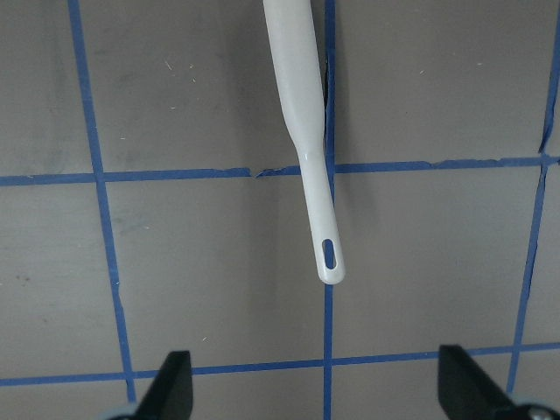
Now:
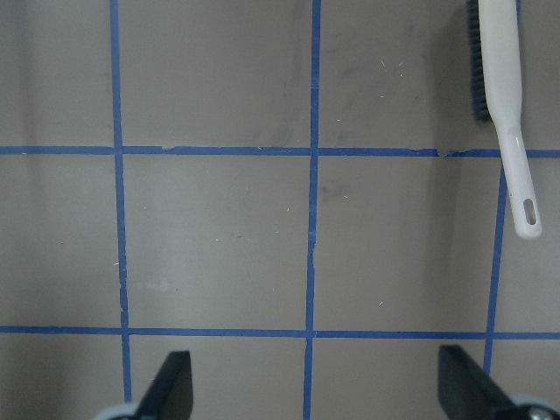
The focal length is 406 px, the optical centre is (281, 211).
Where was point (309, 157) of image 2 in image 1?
[94, 185]
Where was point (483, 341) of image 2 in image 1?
[322, 368]
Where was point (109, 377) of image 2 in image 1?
out of view
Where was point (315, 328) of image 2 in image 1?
[134, 369]
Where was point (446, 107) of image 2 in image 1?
[254, 117]
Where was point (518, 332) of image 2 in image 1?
[357, 356]
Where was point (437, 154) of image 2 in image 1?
[248, 174]
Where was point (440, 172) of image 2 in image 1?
[255, 194]
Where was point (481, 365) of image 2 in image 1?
[321, 391]
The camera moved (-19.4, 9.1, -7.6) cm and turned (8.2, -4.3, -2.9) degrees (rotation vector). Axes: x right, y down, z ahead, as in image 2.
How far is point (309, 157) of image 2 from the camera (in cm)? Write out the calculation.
In image 1: (94, 185)
Lens distortion: small
Without the rotation = (94, 185) rotated by (-8.2, 4.3, 2.9) degrees = (130, 235)
Disparity in x = 130 - 309 = -179 px
Pixels from centre = 130 - 281 = -151 px
Depth = (focal length · move right - pixels from centre · move ahead) / disparity = (406 · (-19.4) - (-151) · (-7.6)) / (-179) = (-7876.4 - 1147.6) / (-179) = -9024 / (-179) = 50.4 cm
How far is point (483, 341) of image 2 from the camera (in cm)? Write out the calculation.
In image 1: (322, 368)
Lens distortion: small
Without the rotation = (322, 368) rotated by (-8.2, 4.3, 2.9) degrees = (347, 444)
Disparity in x = 347 - 483 = -136 px
Pixels from centre = 347 - 281 = 66 px
Depth = (focal length · move right - pixels from centre · move ahead) / disparity = (406 · (-19.4) - 66 · (-7.6)) / (-136) = (-7876.4 - (-501.6)) / (-136) = -7374.8 / (-136) = 54.2 cm
